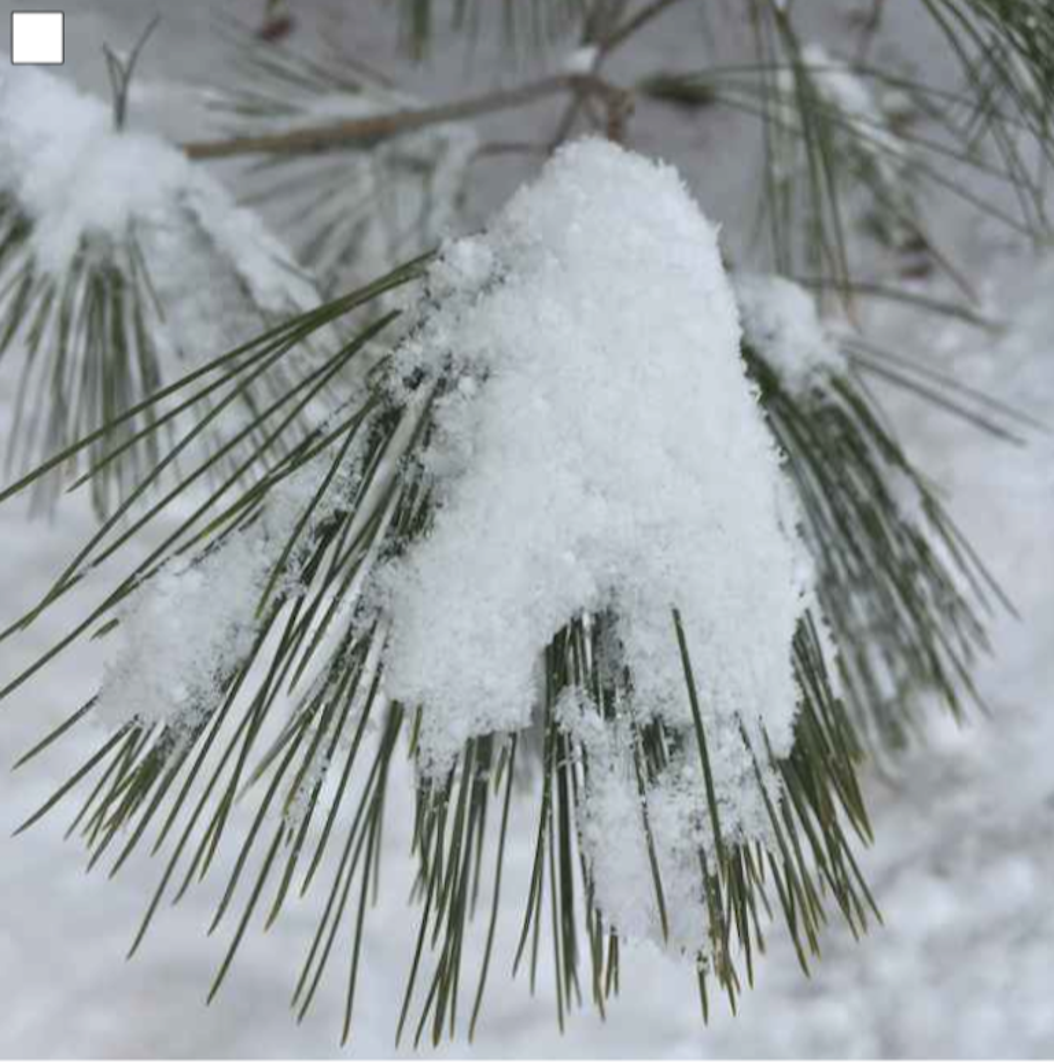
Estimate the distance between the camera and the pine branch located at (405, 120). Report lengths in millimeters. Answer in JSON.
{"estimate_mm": 305}

